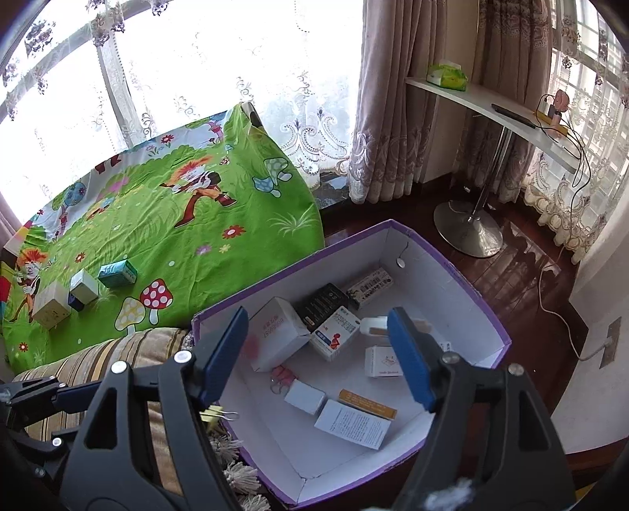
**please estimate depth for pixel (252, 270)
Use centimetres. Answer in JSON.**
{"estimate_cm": 30}

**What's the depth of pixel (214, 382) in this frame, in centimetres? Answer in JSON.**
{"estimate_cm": 7}

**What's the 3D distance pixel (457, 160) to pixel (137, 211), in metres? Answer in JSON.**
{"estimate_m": 1.61}

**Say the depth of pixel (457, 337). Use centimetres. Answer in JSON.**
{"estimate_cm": 29}

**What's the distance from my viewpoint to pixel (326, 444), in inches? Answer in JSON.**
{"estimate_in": 9}

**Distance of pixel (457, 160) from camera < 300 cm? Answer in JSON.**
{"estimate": true}

